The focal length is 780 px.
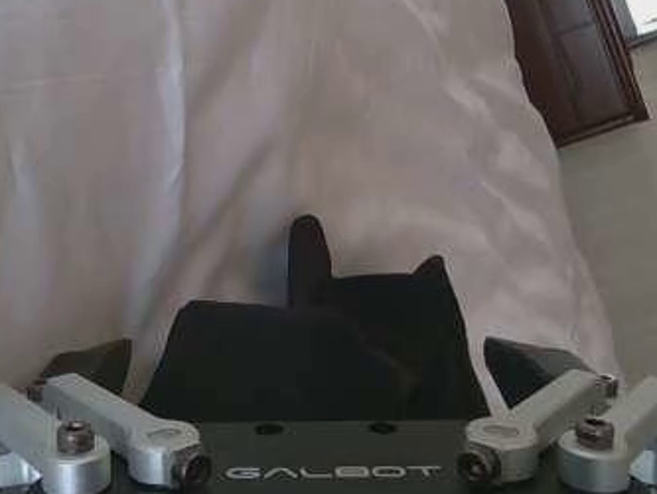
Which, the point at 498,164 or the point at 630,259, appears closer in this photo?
the point at 498,164

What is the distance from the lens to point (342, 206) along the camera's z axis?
1.183 feet

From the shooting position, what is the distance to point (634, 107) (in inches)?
113.35

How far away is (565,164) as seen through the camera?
11.376 ft

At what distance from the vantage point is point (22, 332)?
15.8cm

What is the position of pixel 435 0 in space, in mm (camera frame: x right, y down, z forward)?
(100, -232, 725)

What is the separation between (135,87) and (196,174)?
41 millimetres

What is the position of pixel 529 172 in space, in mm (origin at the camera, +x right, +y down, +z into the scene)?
(272, -102, 1076)

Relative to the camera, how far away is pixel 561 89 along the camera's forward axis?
2.923 m

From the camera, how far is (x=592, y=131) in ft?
9.674

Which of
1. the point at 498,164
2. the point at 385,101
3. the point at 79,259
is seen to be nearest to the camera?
the point at 79,259

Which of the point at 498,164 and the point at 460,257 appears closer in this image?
the point at 460,257

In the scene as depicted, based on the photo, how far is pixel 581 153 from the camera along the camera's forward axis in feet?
11.268

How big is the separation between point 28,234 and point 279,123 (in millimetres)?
135

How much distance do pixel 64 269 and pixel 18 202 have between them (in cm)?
2.2

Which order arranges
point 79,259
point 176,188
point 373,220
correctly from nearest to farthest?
1. point 79,259
2. point 176,188
3. point 373,220

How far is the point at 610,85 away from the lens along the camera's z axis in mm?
2878

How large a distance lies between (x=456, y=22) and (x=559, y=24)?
221.8 cm

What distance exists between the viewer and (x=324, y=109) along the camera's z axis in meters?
0.336

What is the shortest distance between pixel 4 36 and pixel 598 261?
11.905 ft

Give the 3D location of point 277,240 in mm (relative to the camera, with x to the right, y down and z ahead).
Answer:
(-19, -3, 286)

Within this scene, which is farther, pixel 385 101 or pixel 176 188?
pixel 385 101
